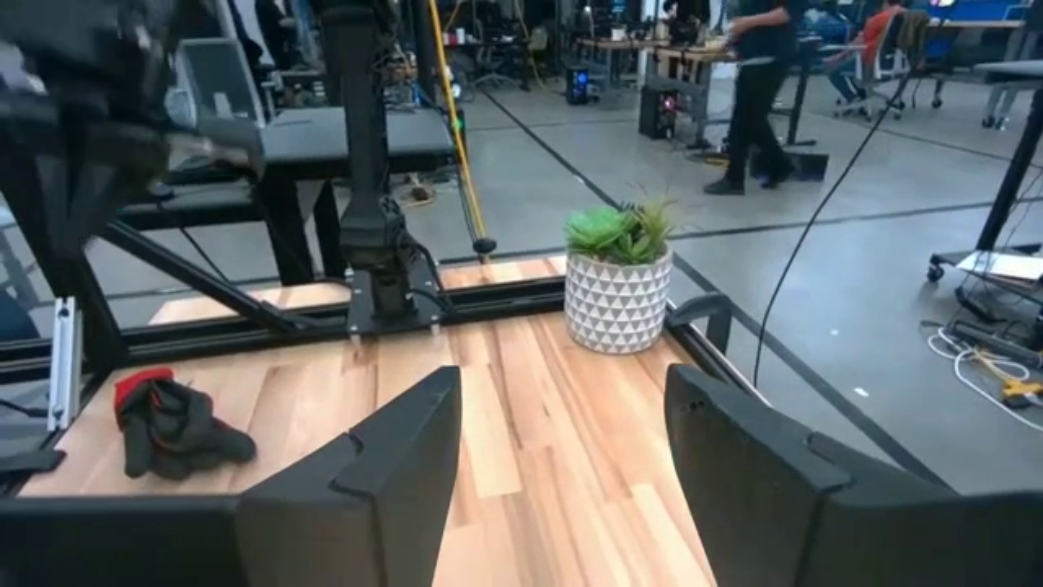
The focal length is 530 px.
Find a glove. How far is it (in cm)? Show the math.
Location: (180, 441)
Endpoints: (176, 383), (192, 471)
Size in pixels = sqrt((192 - 176)^2 + (471 - 383)^2) = 89 px
Actual size: about 9.3 cm
Depth = focal length * actual size / size in pixels = 530 * 9.3 / 89 = 55.4 cm
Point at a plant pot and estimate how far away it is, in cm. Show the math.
Location: (613, 294)
Endpoints: (566, 303), (665, 303)
Size in pixels = 665 - 566 = 99 px
Actual size: about 12.5 cm
Depth = focal length * actual size / size in pixels = 530 * 12.5 / 99 = 66.9 cm
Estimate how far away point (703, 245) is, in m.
3.102
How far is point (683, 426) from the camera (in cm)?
9.6
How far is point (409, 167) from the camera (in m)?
1.126
